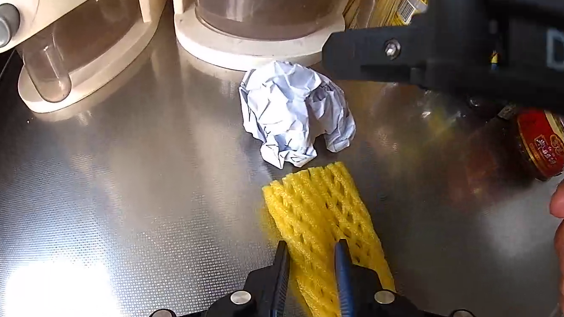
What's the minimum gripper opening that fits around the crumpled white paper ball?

2.2 in

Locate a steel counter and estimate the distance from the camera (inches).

(102, 186), 4.4 in

